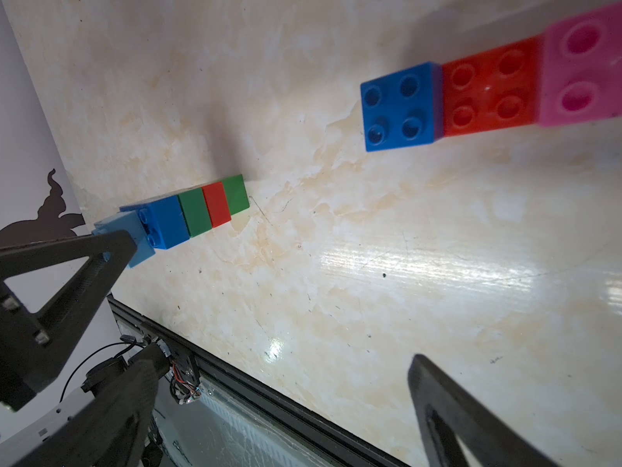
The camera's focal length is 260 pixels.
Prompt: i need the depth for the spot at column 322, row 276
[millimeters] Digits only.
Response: 236

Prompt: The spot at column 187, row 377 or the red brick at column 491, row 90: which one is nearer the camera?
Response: red brick at column 491, row 90

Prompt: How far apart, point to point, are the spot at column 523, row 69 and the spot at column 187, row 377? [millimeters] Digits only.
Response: 567

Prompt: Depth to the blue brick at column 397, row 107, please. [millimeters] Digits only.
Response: 125

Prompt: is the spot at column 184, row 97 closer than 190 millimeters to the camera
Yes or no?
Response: no

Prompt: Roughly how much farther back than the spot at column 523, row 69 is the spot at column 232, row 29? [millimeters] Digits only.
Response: 85

